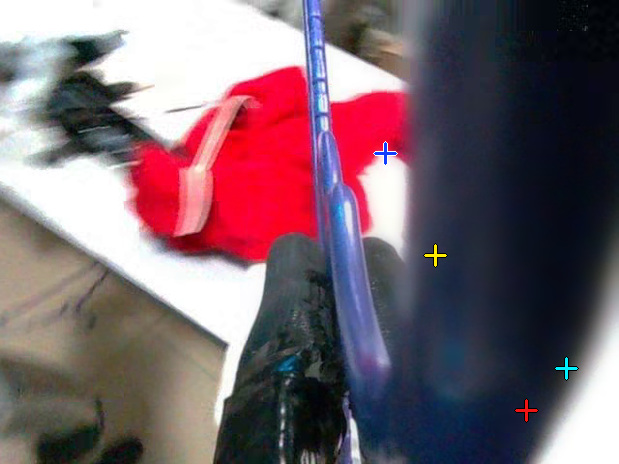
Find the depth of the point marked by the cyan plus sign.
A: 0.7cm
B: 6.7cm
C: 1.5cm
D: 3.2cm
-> B
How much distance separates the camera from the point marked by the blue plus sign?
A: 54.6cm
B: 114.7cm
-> A
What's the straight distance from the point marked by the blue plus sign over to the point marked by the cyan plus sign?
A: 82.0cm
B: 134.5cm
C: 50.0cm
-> C
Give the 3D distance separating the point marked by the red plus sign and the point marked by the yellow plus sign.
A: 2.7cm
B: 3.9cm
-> A
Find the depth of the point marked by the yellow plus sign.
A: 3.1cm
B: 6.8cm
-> B
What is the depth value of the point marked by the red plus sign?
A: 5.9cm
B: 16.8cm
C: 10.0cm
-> A
